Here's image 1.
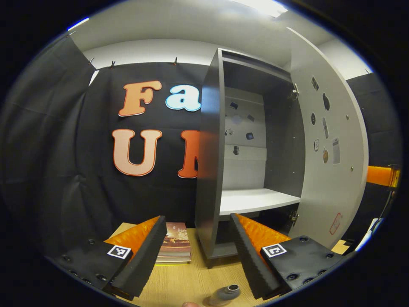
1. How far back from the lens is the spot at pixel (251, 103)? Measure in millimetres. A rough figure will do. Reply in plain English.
That's 717 millimetres.
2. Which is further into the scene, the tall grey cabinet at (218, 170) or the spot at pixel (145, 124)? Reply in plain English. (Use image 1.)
It's the spot at pixel (145, 124).
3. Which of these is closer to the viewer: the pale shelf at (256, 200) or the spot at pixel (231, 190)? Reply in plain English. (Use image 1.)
I'd say the pale shelf at (256, 200).
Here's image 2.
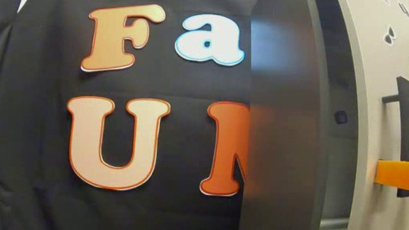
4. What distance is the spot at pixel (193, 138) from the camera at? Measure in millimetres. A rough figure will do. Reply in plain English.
It's about 754 millimetres away.
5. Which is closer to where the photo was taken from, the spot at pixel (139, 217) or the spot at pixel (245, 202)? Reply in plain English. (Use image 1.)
The spot at pixel (245, 202), by the look of it.
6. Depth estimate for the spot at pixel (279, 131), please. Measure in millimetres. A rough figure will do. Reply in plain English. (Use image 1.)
600 millimetres.
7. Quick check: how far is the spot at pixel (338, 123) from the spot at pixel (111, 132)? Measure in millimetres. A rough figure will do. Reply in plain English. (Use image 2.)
Close to 662 millimetres.
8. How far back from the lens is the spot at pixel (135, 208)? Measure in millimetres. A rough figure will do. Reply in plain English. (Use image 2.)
Looks like 680 millimetres.
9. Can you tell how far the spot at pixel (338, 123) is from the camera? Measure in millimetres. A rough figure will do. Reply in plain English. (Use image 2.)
It's roughly 641 millimetres from the lens.
